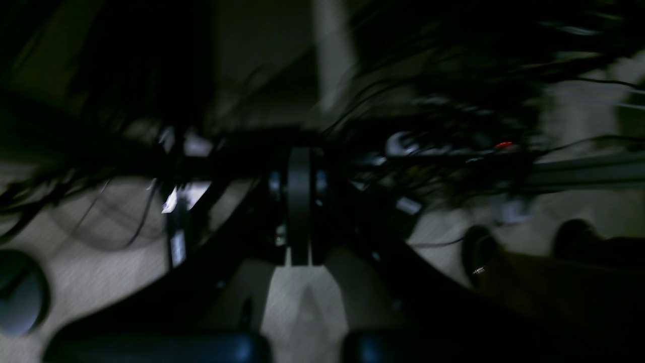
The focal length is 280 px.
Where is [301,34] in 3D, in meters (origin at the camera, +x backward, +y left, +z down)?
(-0.480, 0.038, -0.257)

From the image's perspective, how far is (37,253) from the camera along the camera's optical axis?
353 millimetres

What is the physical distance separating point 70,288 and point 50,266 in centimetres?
3.9

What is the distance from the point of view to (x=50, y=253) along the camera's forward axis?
0.356 m

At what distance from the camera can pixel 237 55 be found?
1.519 feet

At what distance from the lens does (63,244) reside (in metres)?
0.358

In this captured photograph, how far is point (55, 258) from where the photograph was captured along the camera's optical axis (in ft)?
1.169

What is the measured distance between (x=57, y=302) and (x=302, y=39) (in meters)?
0.528

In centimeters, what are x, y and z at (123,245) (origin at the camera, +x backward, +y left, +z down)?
(-36.8, 26.7, 8.6)

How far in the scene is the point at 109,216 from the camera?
1.200ft

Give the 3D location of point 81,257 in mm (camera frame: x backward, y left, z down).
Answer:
(-361, 319, 100)

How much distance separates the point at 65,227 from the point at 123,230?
72mm

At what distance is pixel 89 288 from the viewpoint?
36.2cm

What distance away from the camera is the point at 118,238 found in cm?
36.7

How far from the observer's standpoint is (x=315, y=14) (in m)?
0.484
